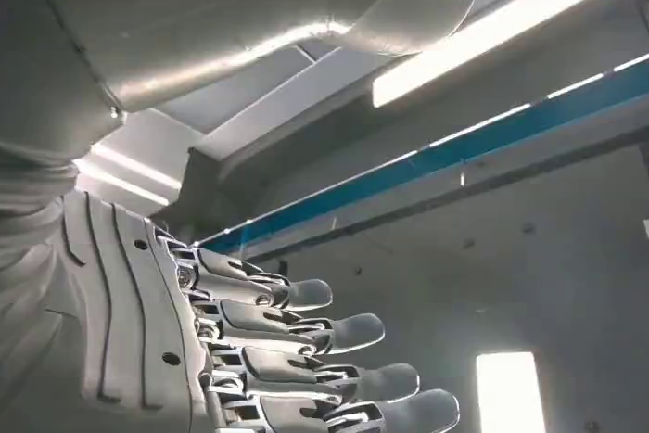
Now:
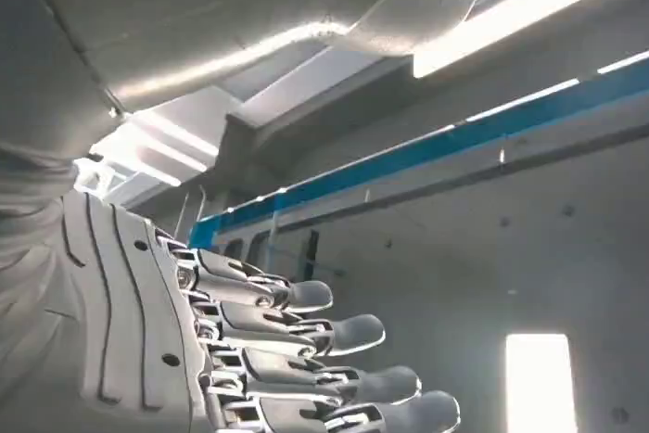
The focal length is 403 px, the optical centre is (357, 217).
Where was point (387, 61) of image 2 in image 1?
[347, 91]
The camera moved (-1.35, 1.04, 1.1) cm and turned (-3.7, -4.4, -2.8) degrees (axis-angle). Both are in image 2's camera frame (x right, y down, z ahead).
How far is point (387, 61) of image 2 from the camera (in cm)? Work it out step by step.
Match in image 1: (347, 91)
Lens distortion: small
Without the rotation = (347, 91) rotated by (3.7, 4.4, 2.8) degrees = (385, 62)
Parallax in x = 385 - 387 = -2 px, too small to triangulate
Depth by eye ~ 300.5 cm
